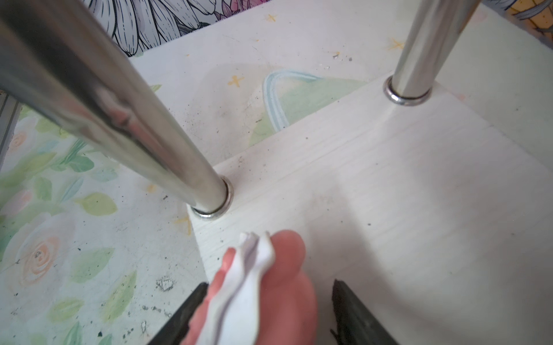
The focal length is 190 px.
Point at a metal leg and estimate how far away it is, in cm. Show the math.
Pixel: (442, 17)
Opposite edges: (408, 36), (447, 56)
Span in pixels = sqrt((447 - 408)**2 + (56 - 36)**2) = 44 px
Real span ~ 2.4 cm
Distance from the camera = focal length * real span / span in pixels = 190 * 2.4 / 44 = 10.4 cm
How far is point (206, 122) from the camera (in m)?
0.252
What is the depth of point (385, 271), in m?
0.102
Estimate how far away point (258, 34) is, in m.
0.306
